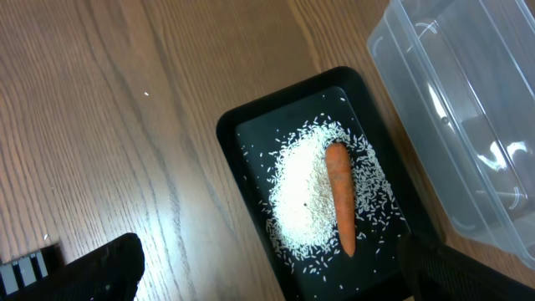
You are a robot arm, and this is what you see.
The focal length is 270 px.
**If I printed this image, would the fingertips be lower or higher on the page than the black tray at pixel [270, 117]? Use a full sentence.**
In the image, the fingertips appear lower than the black tray at pixel [270, 117].

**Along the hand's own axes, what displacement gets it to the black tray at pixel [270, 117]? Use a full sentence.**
In the end effector's own frame, reaching the black tray at pixel [270, 117] takes a move of 0.001 meters right, 0.045 meters down and 0.266 meters forward.

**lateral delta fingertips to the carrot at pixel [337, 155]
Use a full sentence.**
Lining my fingers up with the carrot at pixel [337, 155] takes a sideways move of 0.082 meters right.

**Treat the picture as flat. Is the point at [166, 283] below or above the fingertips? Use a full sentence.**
In the picture, the point at [166, 283] is below the fingertips.

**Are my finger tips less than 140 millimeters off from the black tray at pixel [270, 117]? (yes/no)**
No.

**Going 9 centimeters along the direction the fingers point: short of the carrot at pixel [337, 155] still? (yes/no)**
Yes.

